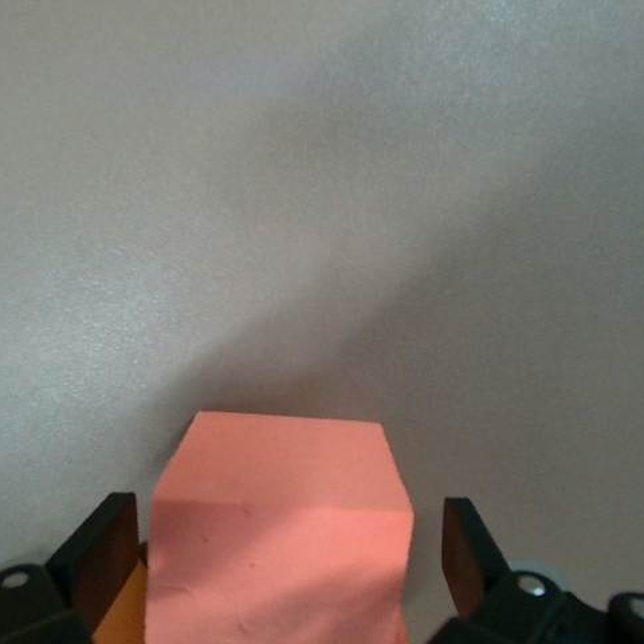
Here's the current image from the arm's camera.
Give me the fingertip distance to the pink block. Report lengths in centimetres.
Answer:
4.8 centimetres
